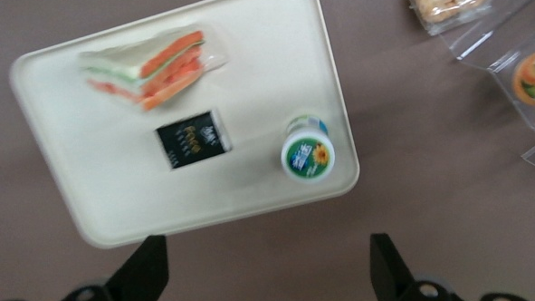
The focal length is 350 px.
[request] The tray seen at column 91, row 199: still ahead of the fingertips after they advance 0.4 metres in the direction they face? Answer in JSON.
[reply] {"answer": false}
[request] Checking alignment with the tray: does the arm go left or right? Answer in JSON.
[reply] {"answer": "left"}
